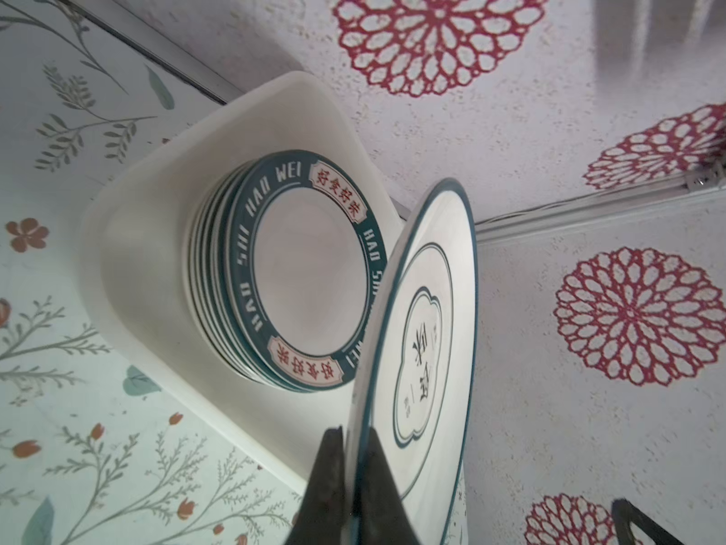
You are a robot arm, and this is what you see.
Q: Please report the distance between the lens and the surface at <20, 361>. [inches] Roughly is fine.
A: I'd say 6 inches.
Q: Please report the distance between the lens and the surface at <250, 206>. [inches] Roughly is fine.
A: I'd say 8 inches.
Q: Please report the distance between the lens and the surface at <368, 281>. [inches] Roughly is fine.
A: I'd say 12 inches.
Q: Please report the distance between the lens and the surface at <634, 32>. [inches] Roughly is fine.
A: I'd say 11 inches.
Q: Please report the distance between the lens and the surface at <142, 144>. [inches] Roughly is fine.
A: I'd say 8 inches.
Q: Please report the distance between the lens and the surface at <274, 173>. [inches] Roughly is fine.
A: I'd say 9 inches.
